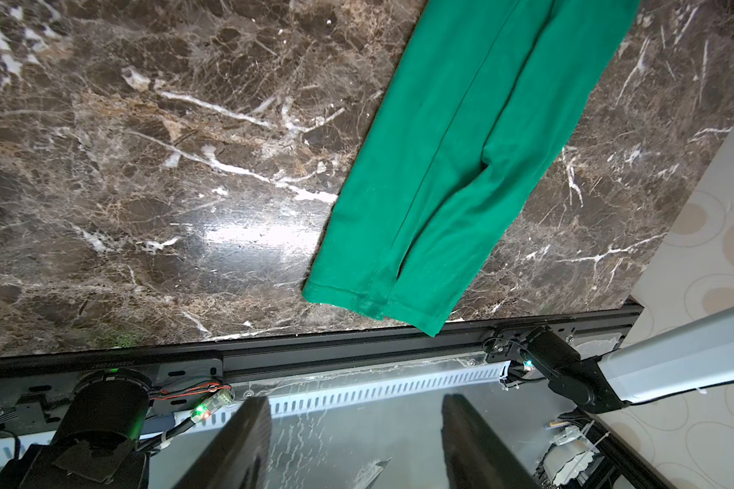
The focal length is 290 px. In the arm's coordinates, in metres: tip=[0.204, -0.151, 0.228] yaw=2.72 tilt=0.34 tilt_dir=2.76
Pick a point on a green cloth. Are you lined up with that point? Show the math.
Green cloth: at (510, 50)
Spot straight below the gripper: (277, 198)
Gap right in the image ≈ 0.245 m
Gap up in the image ≈ 0.120 m
Image right, in the arm's axes = (cos(yaw), sin(yaw)) = (cos(2.72), sin(2.72)) = (-0.912, 0.409)
Image up, in the arm's axes = (-sin(yaw), cos(yaw)) = (-0.409, -0.912)
Move = gap right × image right + gap up × image up = 0.245 × (-0.912, 0.409) + 0.120 × (-0.409, -0.912) = (-0.273, -0.009) m
Target = tip + move = (0.204, -0.151) + (-0.273, -0.009) = (-0.069, -0.160) m
Distance to move = √((-0.273)² + (-0.009)²) = 0.273 m
Lined up (within 0.02 m)? 0.273 ≥ 0.02, so no
